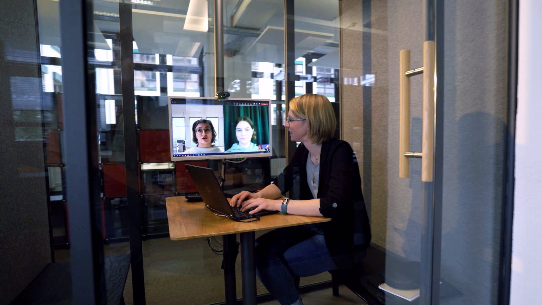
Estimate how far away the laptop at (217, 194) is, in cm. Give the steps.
Edges: (186, 164), (264, 215)
Physical span ≈ 38.3 cm
Span in the image = sqrt((264 - 186)^2 + (215 - 164)^2) = 93 px
Focal length ≈ 290 px
Distance = focal length * physical span / span in the image = 290 * 38.3 / 93 = 119.4 cm
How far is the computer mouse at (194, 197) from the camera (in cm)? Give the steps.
Edges: (185, 198), (201, 196)
Physical span ≈ 8.5 cm
Span in the image = sqrt((201 - 185)^2 + (198 - 196)^2) = 16 px
Distance = focal length * physical span / span in the image = 290 * 8.5 / 16 = 154.1 cm
